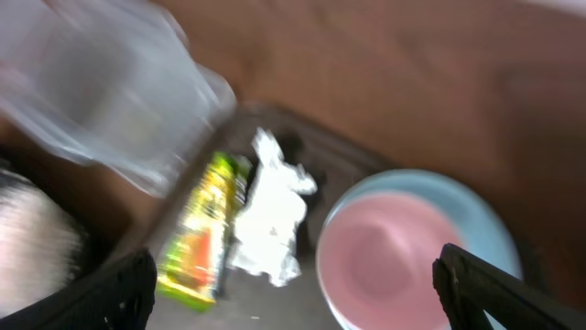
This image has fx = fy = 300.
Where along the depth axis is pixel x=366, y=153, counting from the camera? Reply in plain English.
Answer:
About 0.276 metres from the camera.
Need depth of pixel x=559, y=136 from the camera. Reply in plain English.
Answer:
That's 0.253 metres.
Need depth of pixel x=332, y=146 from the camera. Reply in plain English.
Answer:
Approximately 0.283 metres.
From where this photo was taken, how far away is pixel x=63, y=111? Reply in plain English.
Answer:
Maybe 0.364 metres.
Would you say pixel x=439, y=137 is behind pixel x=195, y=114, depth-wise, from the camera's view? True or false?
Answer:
False
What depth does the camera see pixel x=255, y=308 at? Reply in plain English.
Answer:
Estimated at 0.247 metres.
